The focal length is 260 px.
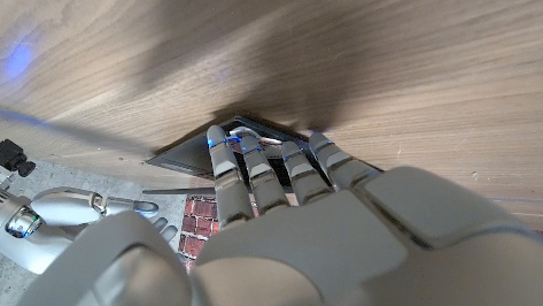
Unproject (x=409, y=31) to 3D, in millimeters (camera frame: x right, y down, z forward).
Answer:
(43, -35, 85)

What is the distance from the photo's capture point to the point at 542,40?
8.4cm

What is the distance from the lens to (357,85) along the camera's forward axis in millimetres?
114

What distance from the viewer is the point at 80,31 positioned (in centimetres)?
9.7

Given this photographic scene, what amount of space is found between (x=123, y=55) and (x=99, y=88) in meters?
0.047

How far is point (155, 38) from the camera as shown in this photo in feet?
0.318

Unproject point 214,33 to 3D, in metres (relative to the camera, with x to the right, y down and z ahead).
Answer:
(-0.022, -0.041, 0.092)

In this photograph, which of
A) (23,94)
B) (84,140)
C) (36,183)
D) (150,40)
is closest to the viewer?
(150,40)

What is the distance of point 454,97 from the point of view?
11.4 centimetres

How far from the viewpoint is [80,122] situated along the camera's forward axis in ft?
0.650

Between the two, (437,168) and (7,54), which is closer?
(7,54)

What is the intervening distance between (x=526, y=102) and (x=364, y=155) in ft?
0.280

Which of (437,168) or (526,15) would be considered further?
(437,168)

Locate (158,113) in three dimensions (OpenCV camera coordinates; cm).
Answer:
(-7.6, -2.5, 16.2)

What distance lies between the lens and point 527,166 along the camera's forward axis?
17.1 cm

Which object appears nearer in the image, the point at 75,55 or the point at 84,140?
the point at 75,55

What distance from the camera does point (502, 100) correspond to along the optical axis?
0.113 metres

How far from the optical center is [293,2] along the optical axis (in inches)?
3.06

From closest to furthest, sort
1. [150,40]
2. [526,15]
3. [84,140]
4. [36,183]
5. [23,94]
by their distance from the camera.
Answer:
1. [526,15]
2. [150,40]
3. [23,94]
4. [84,140]
5. [36,183]

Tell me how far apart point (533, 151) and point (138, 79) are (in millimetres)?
211

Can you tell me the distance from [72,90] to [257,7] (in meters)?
0.136

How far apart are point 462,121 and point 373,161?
0.229ft
